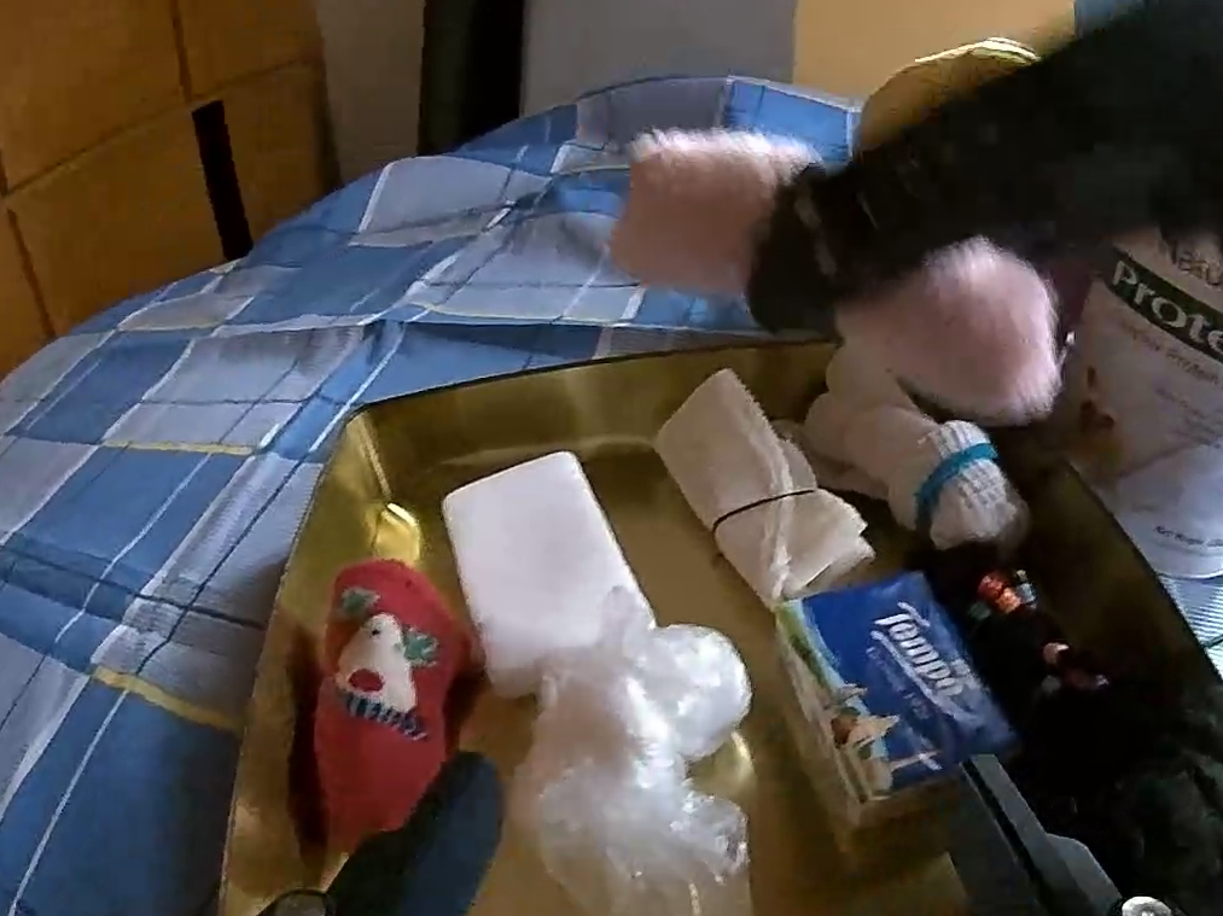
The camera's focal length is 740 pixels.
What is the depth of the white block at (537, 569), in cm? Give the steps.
Physical size ≈ 5.7 cm
Edge pixels: (466, 604), (612, 533)
Size in the image = √((612 − 466)² + (604 − 533)²) = 162 px
Depth = focal length × physical size ÷ size in the image = 740 × 5.7 ÷ 162 = 26.0 cm
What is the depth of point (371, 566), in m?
0.225
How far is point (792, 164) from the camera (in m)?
0.168
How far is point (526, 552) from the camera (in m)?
0.259
